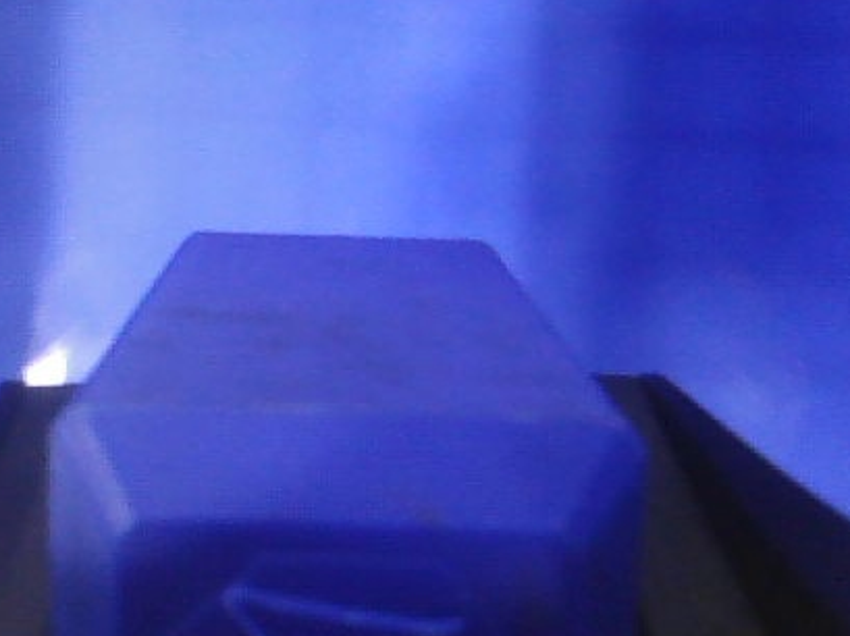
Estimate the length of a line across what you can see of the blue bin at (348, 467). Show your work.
Actual size ≈ 4.1 cm
Opposite edges: (52, 467), (643, 467)
Size in the image = 643 − 52 = 591 px
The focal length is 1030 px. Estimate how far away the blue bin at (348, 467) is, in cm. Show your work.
Depth = focal length × actual size ÷ size in the image = 1030 × 4.1 ÷ 591 = 7.1 cm
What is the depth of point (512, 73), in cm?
24.1
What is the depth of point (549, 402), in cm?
7.7
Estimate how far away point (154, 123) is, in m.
0.236
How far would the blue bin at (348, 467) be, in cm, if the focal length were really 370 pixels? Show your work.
Depth = focal length × actual size ÷ size in the image = 370 × 4.1 ÷ 591 = 2.6 cm
